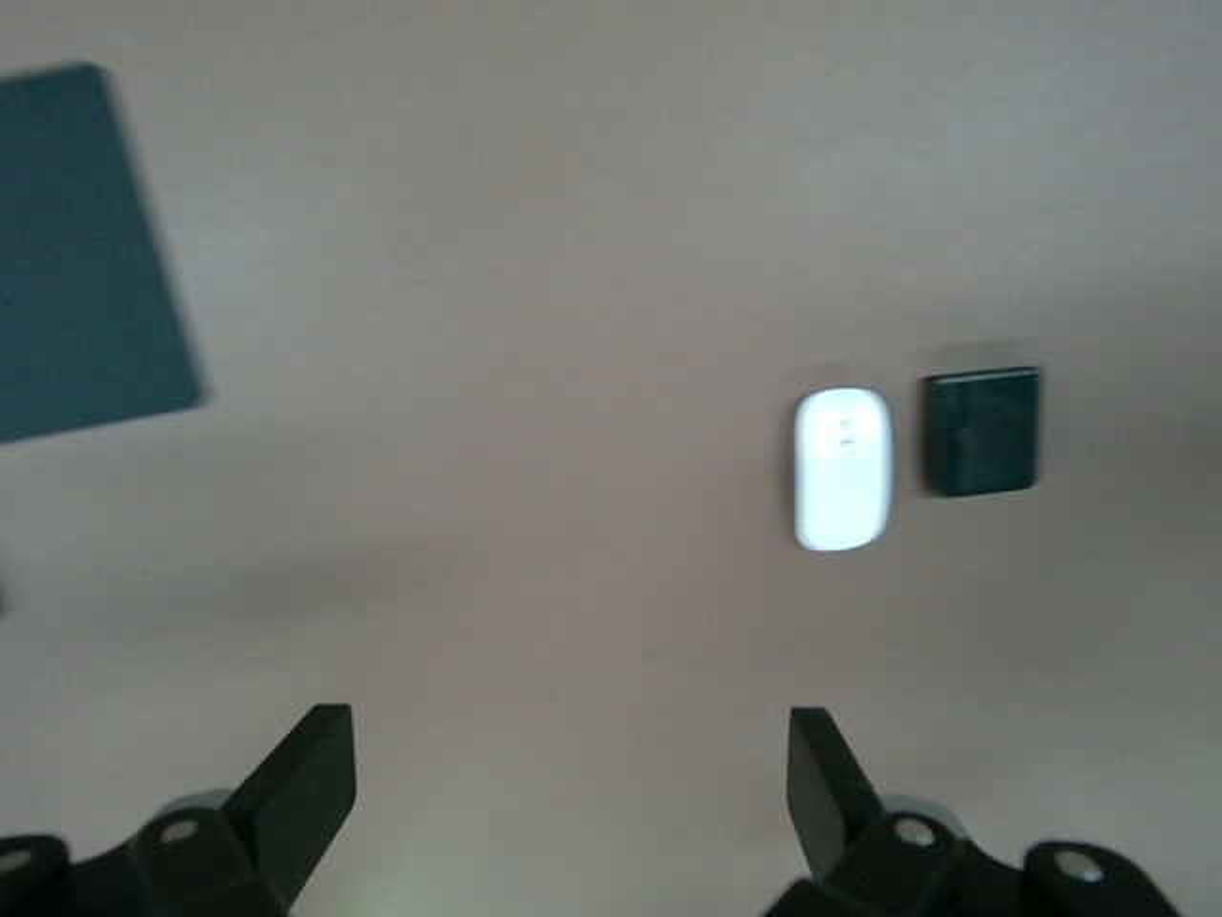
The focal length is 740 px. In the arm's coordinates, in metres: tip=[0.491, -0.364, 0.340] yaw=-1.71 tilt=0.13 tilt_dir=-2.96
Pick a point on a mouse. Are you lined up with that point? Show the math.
Mouse: at (842, 428)
Spot straight below the gripper: (579, 452)
Gap right in the picture ≈ 0.173 m
Gap up in the picture ≈ 0.014 m
Picture right, in the arm's axes = (cos(yaw), sin(yaw)) = (cos(-1.71), sin(-1.71)) = (-0.139, -0.990)
Picture up, in the arm's axes = (-sin(yaw), cos(yaw)) = (0.990, -0.139)
Move = gap right * picture right + gap up * picture up = 0.173 * (-0.139, -0.990) + 0.014 * (0.990, -0.139) = (-0.010, -0.173) m
New position = tip + move = (0.491, -0.364) + (-0.010, -0.173) = (0.481, -0.537) m
Length of the move = sqrt((-0.010)^2 + (-0.173)^2) = 0.173 m
Lined up (within 0.02 m)? 0.173 >= 0.02, so no
